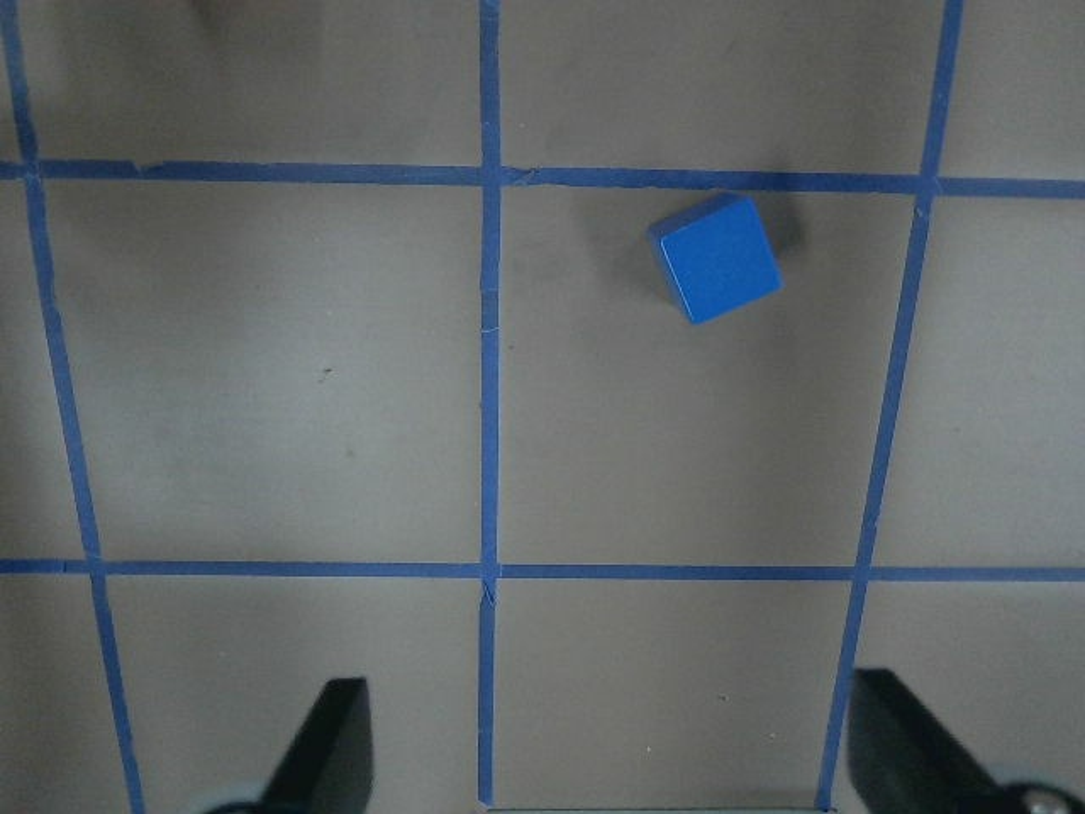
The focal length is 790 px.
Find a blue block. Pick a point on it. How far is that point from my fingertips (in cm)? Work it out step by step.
Where the fingertips would meet: pixel (603, 691), depth ≈ 16.0 cm
Blue block: pixel (714, 250), depth ≈ 38.6 cm
Ahead = object depth - fingertip depth = 38.6 - 16.0 = 22.6 cm
Right of the fingertips ≈ 7.1 cm
Down from the fingertips ≈ -13.4 cm
Straight-line distance = √(ahead² + right² + down²) = √(22.6² + 7.1² + (-13.4)²) = 27.2 cm
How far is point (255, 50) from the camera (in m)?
0.40
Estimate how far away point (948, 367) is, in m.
0.46
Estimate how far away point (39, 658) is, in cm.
50.9
